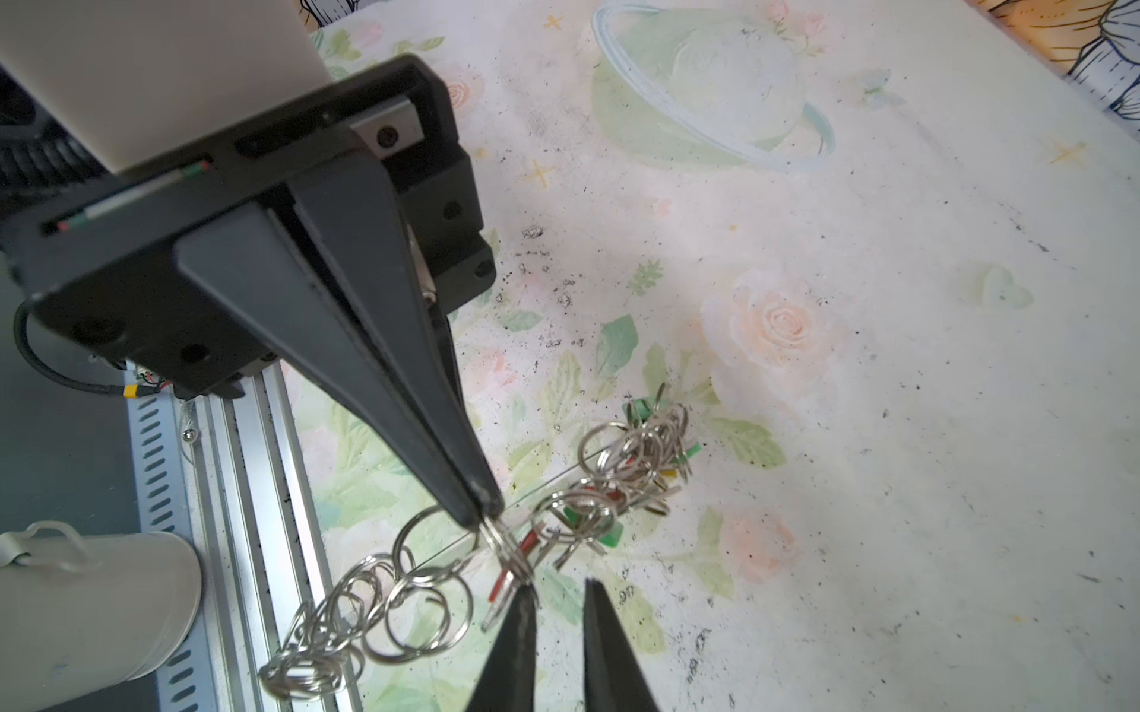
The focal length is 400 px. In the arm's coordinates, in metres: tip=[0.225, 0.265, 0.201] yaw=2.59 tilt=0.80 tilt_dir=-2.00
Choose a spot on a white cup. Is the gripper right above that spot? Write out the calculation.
White cup: at (92, 624)
Spot straight below the gripper: (588, 549)
Error right in the picture ~ -0.284 m
Error up in the picture ~ -0.033 m
Picture right, in the arm's axes = (cos(yaw), sin(yaw)) = (cos(2.59), sin(2.59)) = (-0.852, 0.524)
Picture up, in the arm's axes = (-sin(yaw), cos(yaw)) = (-0.524, -0.852)
Move = error right * picture right + error up * picture up = -0.284 * (-0.852, 0.524) + (-0.033) * (-0.524, -0.852) = (0.259, -0.121) m
Target = tip + move = (0.225, 0.265) + (0.259, -0.121) = (0.484, 0.144) m
Length of the move = sqrt(0.259**2 + (-0.121)**2) = 0.286 m
Lined up (within 0.02 m)? 0.286 >= 0.02, so no
